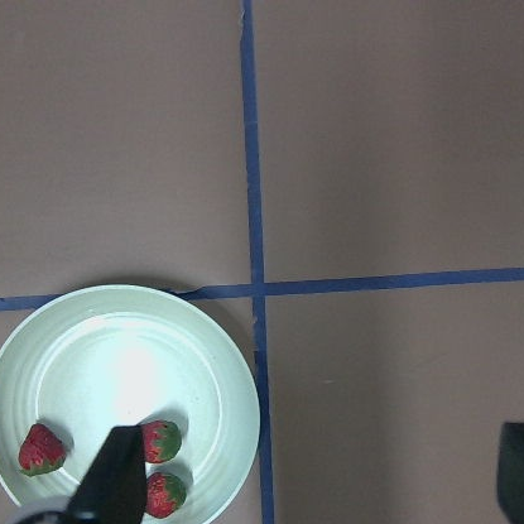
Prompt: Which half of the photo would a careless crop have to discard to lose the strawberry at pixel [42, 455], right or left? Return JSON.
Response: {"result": "left"}

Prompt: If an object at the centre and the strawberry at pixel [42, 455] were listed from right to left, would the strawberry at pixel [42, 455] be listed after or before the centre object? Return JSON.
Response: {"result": "after"}

